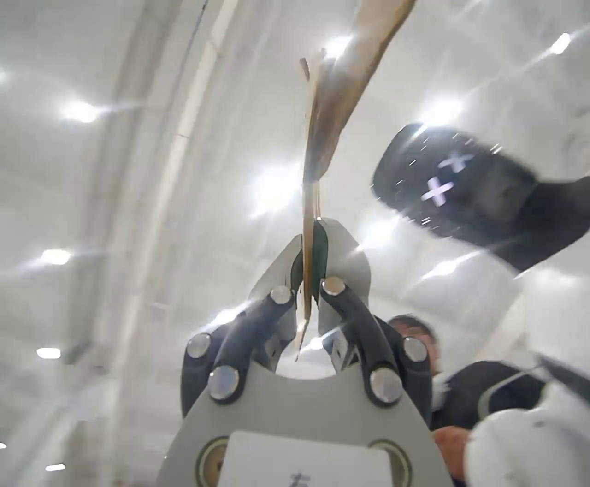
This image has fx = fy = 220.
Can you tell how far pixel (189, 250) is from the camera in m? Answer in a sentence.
Judging by eye, pixel (189, 250) is 4.1m from the camera.

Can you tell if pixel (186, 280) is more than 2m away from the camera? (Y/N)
Y

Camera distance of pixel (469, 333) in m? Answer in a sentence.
The distance between the lens and pixel (469, 333) is 4.2m.

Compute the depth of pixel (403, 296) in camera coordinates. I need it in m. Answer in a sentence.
Pixel (403, 296) appears at a camera distance of 4.1m.

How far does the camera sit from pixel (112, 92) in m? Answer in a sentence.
Pixel (112, 92) appears at a camera distance of 2.4m.

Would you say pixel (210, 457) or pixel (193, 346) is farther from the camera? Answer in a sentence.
Between pixel (210, 457) and pixel (193, 346), the one lying at greater depth is pixel (193, 346).

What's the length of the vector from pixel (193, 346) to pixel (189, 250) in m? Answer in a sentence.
A string stretched from pixel (193, 346) to pixel (189, 250) would measure 4.6m.

